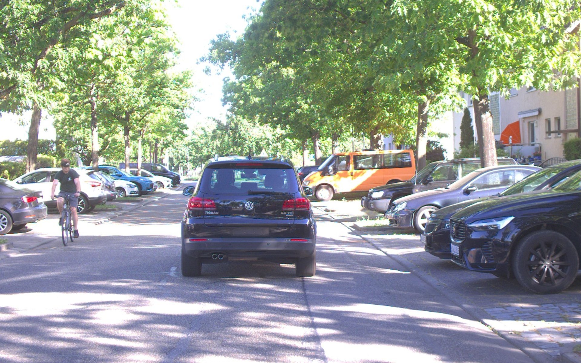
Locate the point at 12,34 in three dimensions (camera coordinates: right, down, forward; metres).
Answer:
(-7.70, -3.98, 28.90)

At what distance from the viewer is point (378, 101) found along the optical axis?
4436 cm

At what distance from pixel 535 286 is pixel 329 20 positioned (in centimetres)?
2483

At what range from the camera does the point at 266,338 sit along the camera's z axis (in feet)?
29.9

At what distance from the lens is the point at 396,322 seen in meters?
10.3

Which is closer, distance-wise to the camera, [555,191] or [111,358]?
[111,358]

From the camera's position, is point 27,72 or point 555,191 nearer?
point 555,191

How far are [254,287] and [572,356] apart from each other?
225 inches

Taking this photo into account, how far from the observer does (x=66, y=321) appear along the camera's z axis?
34.2ft

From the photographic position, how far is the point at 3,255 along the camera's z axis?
63.4 ft

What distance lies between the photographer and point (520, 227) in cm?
1170

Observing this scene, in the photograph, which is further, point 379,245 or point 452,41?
point 452,41

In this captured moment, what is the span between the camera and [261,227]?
1304 cm

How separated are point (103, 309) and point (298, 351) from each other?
3356mm

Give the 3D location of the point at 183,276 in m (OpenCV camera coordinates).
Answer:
(-1.45, 1.35, 14.33)

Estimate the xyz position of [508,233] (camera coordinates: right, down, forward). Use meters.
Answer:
(2.49, 0.63, 11.76)

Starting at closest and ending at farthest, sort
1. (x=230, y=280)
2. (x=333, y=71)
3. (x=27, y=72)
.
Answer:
(x=230, y=280) → (x=27, y=72) → (x=333, y=71)

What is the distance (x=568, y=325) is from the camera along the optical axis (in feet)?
32.5

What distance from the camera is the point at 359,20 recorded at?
32.6 meters

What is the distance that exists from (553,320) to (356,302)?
2347mm

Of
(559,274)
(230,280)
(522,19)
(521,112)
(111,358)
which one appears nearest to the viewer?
(111,358)

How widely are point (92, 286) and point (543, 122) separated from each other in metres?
40.0

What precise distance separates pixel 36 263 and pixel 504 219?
8.96 meters
